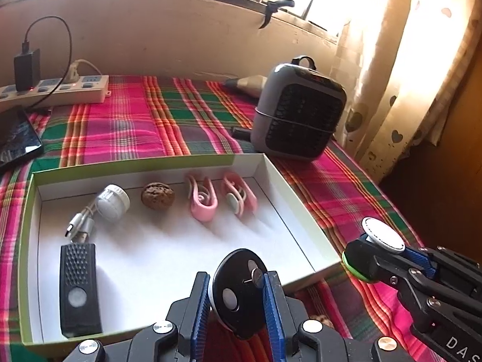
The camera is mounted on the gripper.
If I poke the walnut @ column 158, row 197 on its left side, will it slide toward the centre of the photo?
yes

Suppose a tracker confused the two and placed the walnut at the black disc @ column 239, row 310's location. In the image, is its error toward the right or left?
right

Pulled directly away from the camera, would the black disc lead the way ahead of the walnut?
no

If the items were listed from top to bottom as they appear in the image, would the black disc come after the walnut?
yes

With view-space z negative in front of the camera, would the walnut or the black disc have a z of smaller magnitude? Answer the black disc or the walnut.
the black disc

